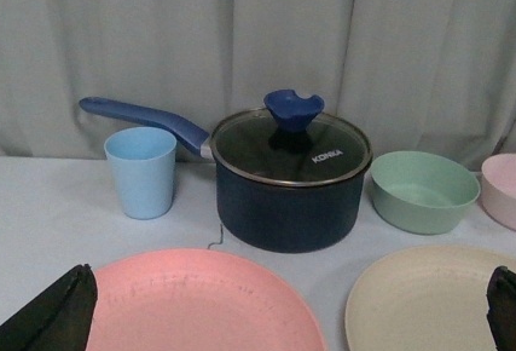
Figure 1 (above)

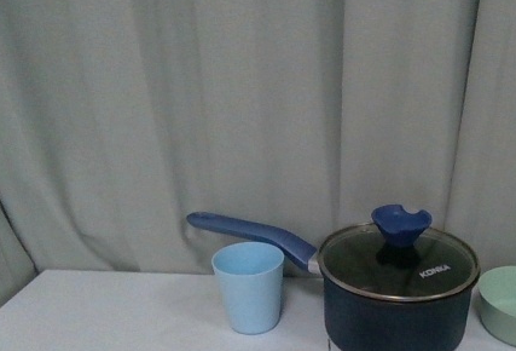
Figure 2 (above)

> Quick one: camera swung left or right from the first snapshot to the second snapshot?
left
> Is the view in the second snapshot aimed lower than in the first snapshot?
no
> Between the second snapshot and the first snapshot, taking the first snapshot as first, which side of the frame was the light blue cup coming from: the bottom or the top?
the top
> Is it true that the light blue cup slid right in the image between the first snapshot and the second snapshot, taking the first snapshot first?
yes
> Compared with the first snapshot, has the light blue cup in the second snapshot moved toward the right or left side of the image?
right
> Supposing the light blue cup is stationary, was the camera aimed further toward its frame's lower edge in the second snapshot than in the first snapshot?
no
